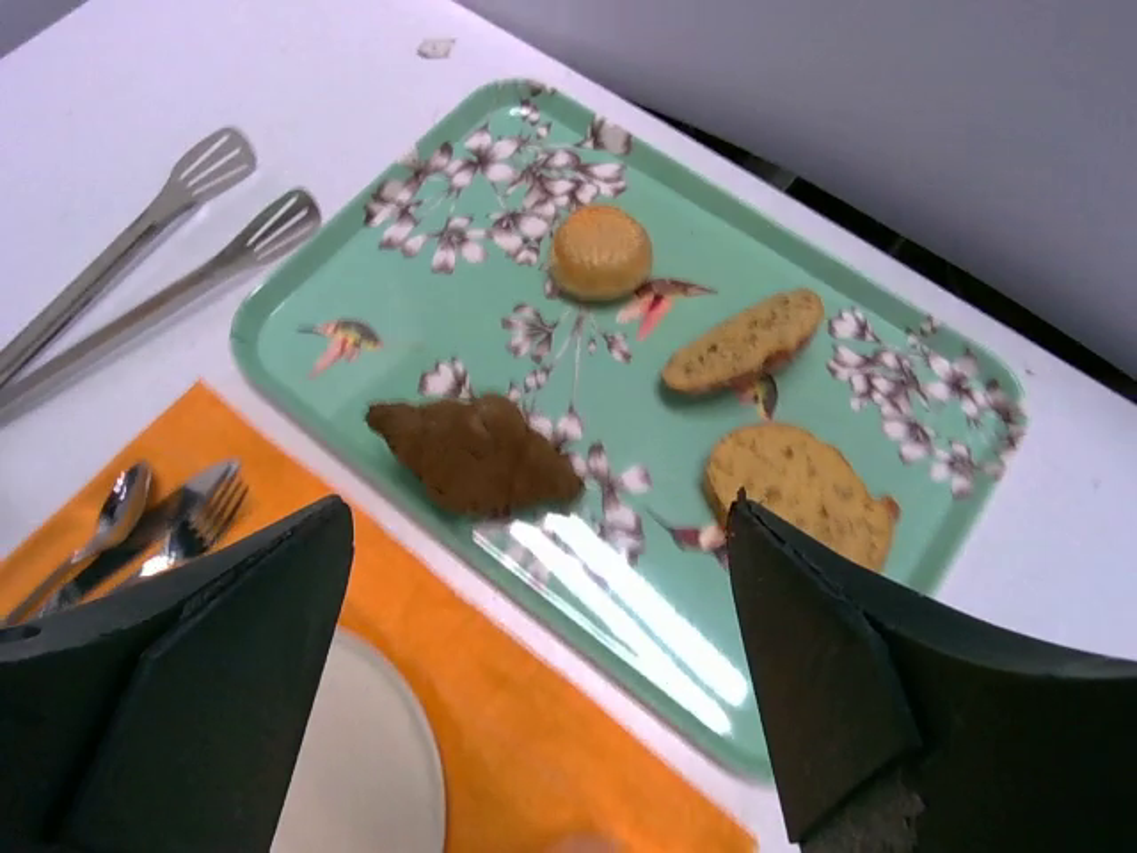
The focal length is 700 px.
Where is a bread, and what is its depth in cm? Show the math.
Position in the image: (787, 470)
Edges: (707, 460), (898, 517)
Span in the image = √((898 − 707)² + (517 − 460)²) = 199 px
Physical span ≈ 11.3 cm
Depth = focal length × physical span / span in the image = 700 × 11.3 / 199 = 39.7 cm
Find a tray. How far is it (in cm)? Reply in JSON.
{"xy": [420, 297], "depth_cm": 47.1}
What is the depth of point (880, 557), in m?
0.385
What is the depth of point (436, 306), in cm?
46.8
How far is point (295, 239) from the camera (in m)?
0.487
